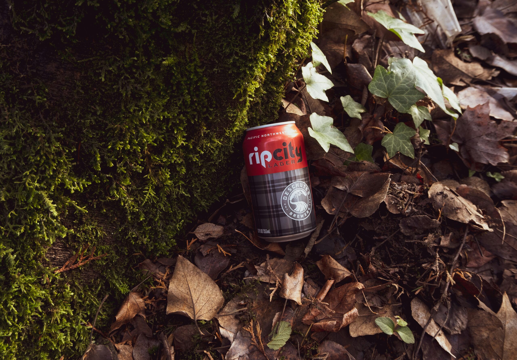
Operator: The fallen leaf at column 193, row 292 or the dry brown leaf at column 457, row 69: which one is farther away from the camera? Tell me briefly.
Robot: The dry brown leaf.
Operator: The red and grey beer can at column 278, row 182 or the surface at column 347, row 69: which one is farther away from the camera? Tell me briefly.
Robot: The surface at column 347, row 69.
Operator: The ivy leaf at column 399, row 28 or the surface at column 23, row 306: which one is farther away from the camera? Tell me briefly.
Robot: The ivy leaf at column 399, row 28.
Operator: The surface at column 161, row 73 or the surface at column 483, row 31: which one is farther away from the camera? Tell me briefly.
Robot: The surface at column 483, row 31.
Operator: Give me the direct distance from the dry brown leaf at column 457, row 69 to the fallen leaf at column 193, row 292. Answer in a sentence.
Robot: That's roughly 443 millimetres.
